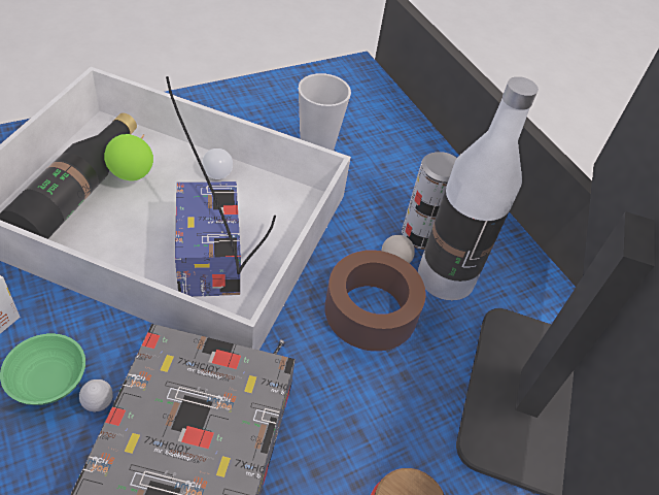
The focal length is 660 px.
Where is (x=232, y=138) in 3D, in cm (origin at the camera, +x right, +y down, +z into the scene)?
(-13.7, -15.3, 93.4)

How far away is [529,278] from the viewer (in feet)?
2.892

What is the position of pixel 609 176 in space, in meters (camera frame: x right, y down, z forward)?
(0.328, -0.083, 0.776)

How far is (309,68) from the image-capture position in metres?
1.134

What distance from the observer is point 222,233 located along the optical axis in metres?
0.769

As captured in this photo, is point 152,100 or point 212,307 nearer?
point 212,307

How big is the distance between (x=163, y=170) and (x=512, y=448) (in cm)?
58.1

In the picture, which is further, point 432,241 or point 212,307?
point 432,241

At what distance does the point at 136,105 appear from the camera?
0.960 meters

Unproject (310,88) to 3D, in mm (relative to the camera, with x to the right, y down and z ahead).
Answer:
(-28, -230, 959)

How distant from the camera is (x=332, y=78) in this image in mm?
954

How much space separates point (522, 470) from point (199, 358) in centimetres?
35.8

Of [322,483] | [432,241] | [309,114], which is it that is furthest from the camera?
[309,114]

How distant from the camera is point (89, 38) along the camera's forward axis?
97.64 inches

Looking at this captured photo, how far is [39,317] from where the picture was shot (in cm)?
76.0

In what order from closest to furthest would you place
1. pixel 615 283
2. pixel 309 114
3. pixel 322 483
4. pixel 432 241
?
pixel 615 283
pixel 322 483
pixel 432 241
pixel 309 114

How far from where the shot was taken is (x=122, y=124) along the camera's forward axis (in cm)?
91.9

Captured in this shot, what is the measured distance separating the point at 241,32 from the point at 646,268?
7.668 ft

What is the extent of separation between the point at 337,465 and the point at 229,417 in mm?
129

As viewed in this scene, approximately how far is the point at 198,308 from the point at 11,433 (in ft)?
0.727

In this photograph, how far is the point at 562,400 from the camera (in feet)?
2.477

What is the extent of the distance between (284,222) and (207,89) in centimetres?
31.1

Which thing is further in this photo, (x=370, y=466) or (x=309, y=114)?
(x=309, y=114)
